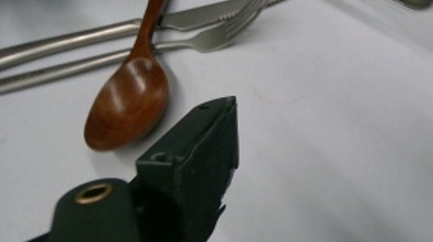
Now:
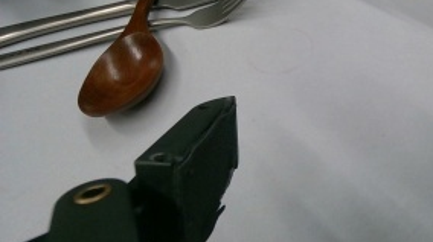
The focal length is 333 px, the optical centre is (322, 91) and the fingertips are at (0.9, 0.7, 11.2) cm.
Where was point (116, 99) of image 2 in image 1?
[123, 131]
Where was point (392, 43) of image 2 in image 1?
[398, 72]
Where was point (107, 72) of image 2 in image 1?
[112, 101]
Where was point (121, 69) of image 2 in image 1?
[126, 96]
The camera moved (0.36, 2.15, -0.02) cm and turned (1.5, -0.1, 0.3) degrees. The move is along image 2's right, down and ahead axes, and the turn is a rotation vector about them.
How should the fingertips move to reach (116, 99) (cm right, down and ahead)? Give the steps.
In image 1: (123, 131)
Lens distortion: small
Corrected for the turn = (123, 131) rotated by (-1.5, 0.1, -0.3) degrees = (123, 141)
Parallax in y = 141 - 99 = 42 px
Pixels from centre = 141 - 91 = 50 px
Depth = (focal length × move down - pixels from centre × move ahead) / parallax = (333 × 2.15 - 50 × (-0.02)) / 42 = (715.95 - (-1)) / 42 = 716.95 / 42 = 17.1 cm
Right of the camera = (x - centre x) × depth / focal length = (116 - 322) × 17.1 / 333 = -10.6 cm
Down from the camera = (y - centre y) × depth / focal length = (99 - 91) × 17.1 / 333 = 0.4 cm
Offset = (right, down, depth) - fingertips = (-10.6, 0.4, 17.1) - (0.9, 0.7, 11.2) = (-11.5, -0.3, 5.9) cm
Between the fingers? no
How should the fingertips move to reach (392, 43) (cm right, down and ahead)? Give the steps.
In image 1: (398, 72)
Lens distortion: small
Corrected for the turn = (398, 72) rotated by (-1.5, 0.1, -0.3) degrees = (398, 80)
Parallax in y = 80 - 43 = 37 px
Pixels from centre = 80 - 91 = -11 px
Depth = (focal length × move down - pixels from centre × move ahead) / parallax = (333 × 2.15 - (-11) × (-0.02)) / 37 = (715.95 - 0.22) / 37 = 715.73 / 37 = 19.3 cm
Right of the camera = (x - centre x) × depth / focal length = (392 - 322) × 19.3 / 333 = 4.1 cm
Down from the camera = (y - centre y) × depth / focal length = (43 - 91) × 19.3 / 333 = -2.8 cm
Offset = (right, down, depth) - fingertips = (4.1, -2.8, 19.3) - (0.9, 0.7, 11.2) = (3.2, -3.5, 8.1) cm
Between the fingers? no
